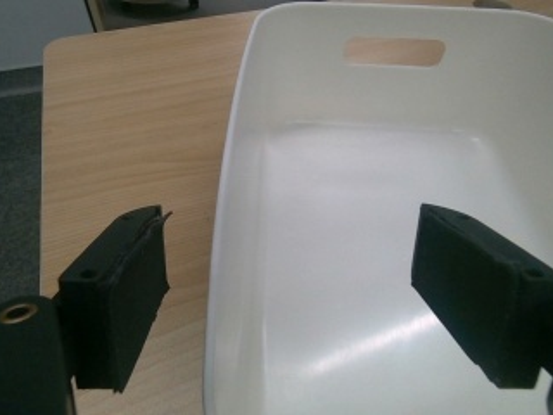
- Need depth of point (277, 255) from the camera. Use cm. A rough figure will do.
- 23 centimetres.
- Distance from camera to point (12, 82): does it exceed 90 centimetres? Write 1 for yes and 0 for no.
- 1
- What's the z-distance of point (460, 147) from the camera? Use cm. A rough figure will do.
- 31 centimetres.
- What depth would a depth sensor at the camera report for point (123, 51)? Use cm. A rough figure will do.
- 39 centimetres.
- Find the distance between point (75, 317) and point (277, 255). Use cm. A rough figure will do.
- 17 centimetres.
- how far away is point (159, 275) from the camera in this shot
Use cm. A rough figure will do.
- 9 centimetres.
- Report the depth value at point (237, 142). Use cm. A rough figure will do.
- 17 centimetres.
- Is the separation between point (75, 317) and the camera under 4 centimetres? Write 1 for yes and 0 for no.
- 0
